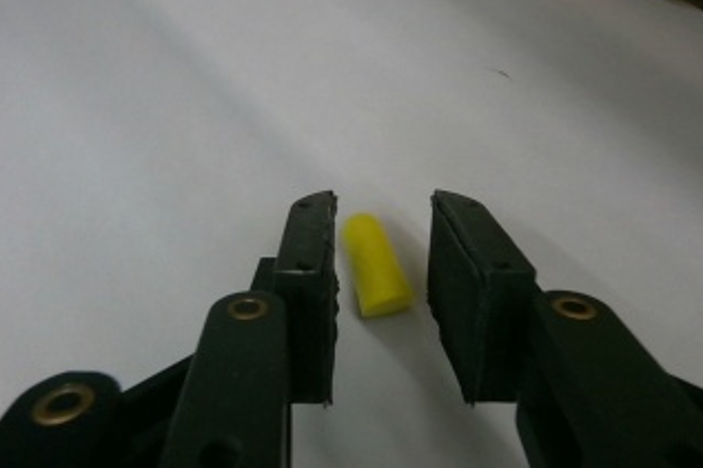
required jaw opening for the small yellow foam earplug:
11 mm
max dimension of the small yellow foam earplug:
24 mm
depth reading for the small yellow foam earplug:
107 mm
